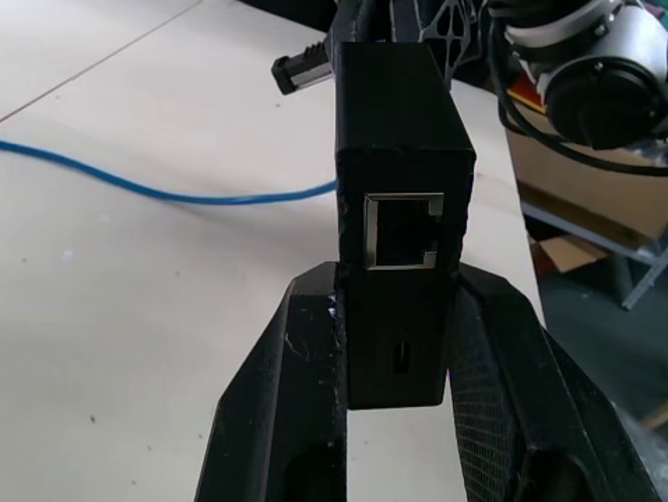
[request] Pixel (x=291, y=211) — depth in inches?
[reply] Around 14.1 inches.
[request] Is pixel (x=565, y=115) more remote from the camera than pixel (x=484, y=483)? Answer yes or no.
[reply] Yes.
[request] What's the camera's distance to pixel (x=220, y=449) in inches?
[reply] I'd say 2.5 inches.
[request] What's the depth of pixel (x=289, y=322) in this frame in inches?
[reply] It's 2.9 inches away.
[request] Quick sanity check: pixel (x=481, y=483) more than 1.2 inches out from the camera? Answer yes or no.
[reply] Yes.
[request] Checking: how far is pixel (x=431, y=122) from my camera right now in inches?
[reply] Pixel (x=431, y=122) sits about 3.3 inches away.
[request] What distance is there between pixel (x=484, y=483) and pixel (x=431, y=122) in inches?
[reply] Close to 2.0 inches.
